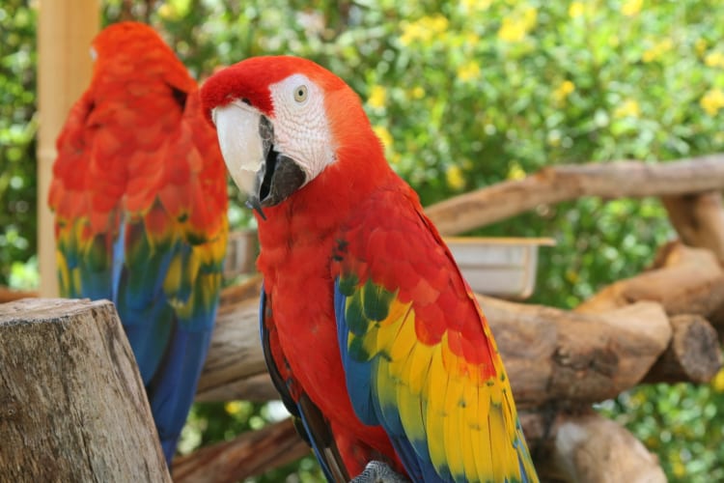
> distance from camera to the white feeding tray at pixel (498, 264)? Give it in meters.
1.727 m or so.
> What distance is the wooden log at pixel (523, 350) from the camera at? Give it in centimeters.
Roughly 153.5 cm.
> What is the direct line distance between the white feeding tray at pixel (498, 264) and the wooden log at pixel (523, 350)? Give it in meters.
My estimate is 0.217 m.
